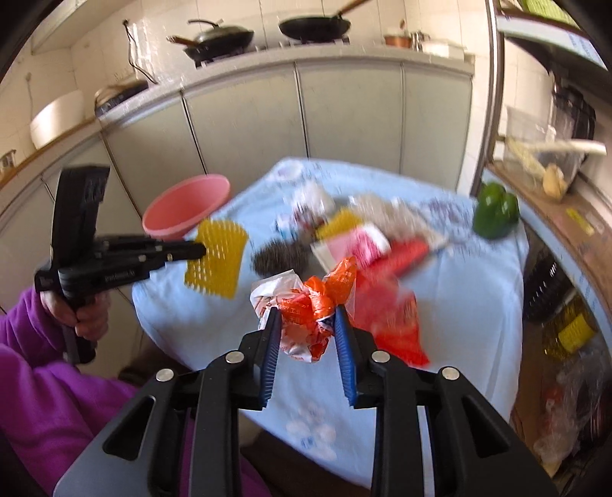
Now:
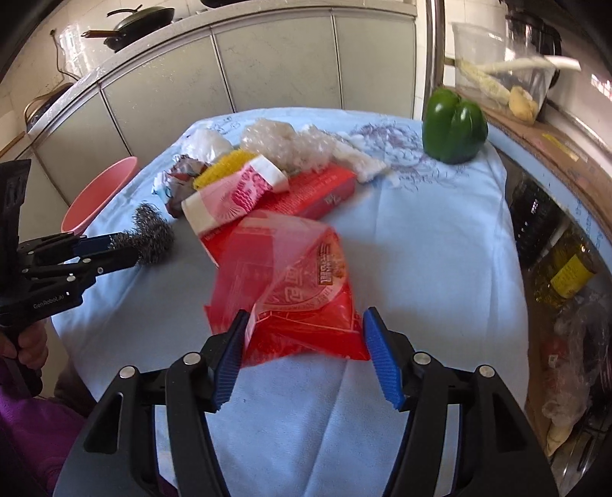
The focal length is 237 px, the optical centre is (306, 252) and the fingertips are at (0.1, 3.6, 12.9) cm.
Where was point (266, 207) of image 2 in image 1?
[375, 266]
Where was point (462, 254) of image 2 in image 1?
[486, 309]
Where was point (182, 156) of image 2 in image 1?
[304, 206]
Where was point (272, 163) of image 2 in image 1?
[381, 234]
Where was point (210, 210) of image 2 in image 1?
[336, 260]
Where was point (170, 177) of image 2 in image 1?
[296, 224]
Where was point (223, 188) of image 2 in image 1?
[343, 244]
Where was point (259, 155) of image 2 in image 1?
[370, 224]
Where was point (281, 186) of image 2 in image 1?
[387, 254]
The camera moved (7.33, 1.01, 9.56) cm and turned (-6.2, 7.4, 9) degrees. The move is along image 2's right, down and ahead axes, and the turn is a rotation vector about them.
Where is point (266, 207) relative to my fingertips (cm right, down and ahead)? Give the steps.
In image 1: (375, 266)
Lens distortion: small
With the camera's turn undone = (375, 266) rotated by (6.2, -7.4, -9) degrees = (342, 232)
Parallax in x = 342 − 266 = 76 px
Pixels from centre = 342 − 306 = 36 px
Depth = (focal length × move right − pixels from centre × move ahead) / parallax = (237 × 7.33 − 36 × 9.56) / 76 = (1737.21 − 344.16) / 76 = 1393.05 / 76 = 18.3 cm
Right of the camera = (x − centre x) × depth / focal length = (266 − 306) × 18.3 / 237 = -3.1 cm
Down from the camera = (y − centre y) × depth / focal length = (207 − 252) × 18.3 / 237 = -3.5 cm
Offset = (right, down, depth) − fingertips = (-3.1, -3.5, 18.3) − (0.1, 3.6, 12.9) = (-3.2, -7.1, 5.4) cm
If I closed now, would that point be between the fingertips? no
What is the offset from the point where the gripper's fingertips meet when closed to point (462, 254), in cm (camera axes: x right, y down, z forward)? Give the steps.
In image 1: (486, 309)
Lens distortion: too large to triangulate
Depth by eye ≈ 15.4 cm
Right of the camera ≈ 12.0 cm
Down from the camera ≈ 0.1 cm
Offset = (right, down, depth) − fingertips = (12.0, 0.1, 15.4) − (0.1, 3.6, 12.9) = (11.9, -3.5, 2.5) cm
If I closed now, would that point be between the fingertips? no
